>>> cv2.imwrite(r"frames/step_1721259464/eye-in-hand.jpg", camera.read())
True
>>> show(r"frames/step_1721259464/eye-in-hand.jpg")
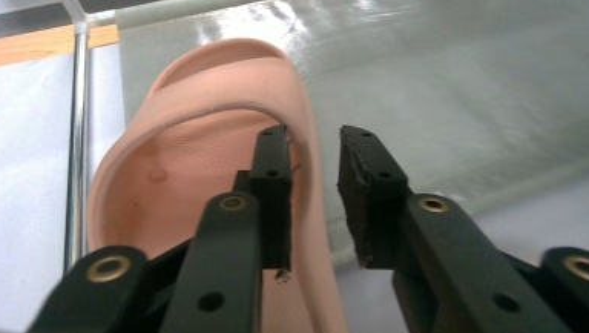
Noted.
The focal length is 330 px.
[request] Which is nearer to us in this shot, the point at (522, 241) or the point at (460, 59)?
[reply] point at (522, 241)
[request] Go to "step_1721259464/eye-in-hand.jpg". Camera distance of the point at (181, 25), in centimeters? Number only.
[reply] 28.0
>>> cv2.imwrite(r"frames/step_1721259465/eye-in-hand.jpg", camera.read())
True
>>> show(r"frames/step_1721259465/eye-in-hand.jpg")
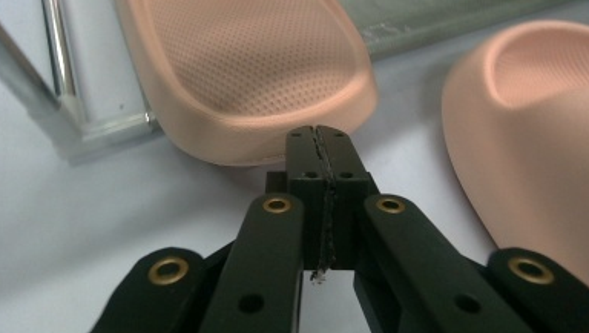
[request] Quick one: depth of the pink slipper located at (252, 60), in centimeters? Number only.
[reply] 12.6
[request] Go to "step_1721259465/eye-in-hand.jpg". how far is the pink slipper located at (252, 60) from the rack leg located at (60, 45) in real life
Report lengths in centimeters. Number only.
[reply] 10.9
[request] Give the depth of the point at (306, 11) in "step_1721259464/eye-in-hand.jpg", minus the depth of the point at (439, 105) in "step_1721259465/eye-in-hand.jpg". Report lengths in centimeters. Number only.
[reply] 12.3
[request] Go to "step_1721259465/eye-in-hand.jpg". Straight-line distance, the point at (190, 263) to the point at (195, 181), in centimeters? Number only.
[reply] 8.0
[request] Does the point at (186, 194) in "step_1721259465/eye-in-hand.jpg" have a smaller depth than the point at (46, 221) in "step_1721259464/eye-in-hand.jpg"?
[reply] Yes.
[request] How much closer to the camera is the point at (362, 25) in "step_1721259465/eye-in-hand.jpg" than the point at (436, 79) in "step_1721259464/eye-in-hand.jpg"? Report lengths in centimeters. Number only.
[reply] 5.4
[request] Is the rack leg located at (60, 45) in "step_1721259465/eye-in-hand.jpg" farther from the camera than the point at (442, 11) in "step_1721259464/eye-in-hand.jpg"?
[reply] No.
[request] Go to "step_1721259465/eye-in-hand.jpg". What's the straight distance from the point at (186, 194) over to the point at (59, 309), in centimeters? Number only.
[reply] 5.6
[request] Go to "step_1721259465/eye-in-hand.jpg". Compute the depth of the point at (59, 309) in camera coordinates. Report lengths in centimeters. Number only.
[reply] 11.0
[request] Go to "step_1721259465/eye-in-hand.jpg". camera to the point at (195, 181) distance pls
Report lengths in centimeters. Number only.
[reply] 13.6
